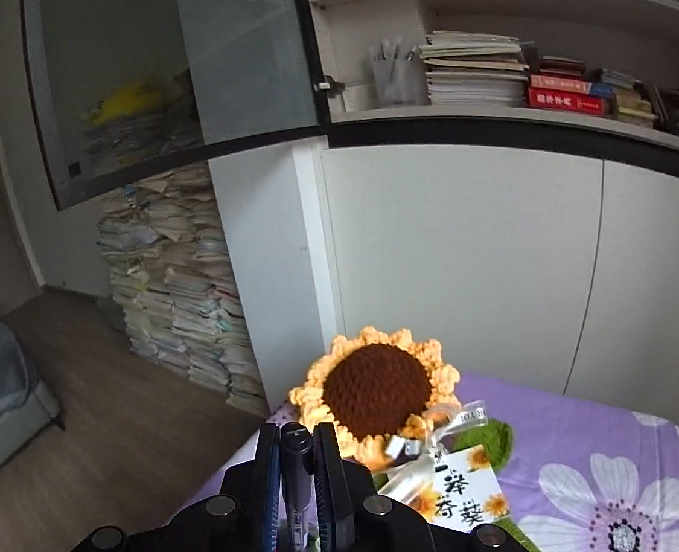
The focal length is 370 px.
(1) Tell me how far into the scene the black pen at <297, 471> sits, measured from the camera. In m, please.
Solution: 0.102
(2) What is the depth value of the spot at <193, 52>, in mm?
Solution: 434
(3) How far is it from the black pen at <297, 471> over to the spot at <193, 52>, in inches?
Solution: 21.3
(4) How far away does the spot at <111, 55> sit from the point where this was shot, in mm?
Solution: 330
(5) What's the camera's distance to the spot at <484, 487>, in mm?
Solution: 303
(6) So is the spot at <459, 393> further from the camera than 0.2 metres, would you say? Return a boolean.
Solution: true
